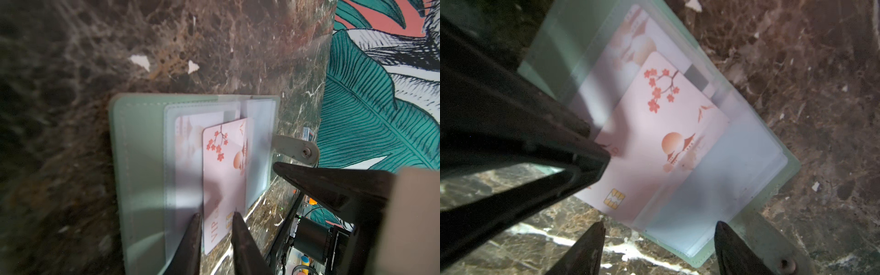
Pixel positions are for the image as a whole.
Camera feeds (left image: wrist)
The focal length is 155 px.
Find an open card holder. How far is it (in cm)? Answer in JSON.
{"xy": [138, 154], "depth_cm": 6.4}
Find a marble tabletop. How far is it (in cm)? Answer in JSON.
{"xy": [214, 47], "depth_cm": 9.6}
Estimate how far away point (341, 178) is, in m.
0.11
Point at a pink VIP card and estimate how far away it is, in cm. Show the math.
Position in the image: (223, 167)
Edge pixels: (218, 243), (227, 122)
Size in pixels = sqrt((227 - 218)^2 + (243 - 122)^2) = 121 px
Physical size: about 8.7 cm
Depth = focal length * physical size / size in pixels = 155 * 8.7 / 121 = 11.1 cm
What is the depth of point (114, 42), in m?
0.06
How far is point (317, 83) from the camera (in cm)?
34.2
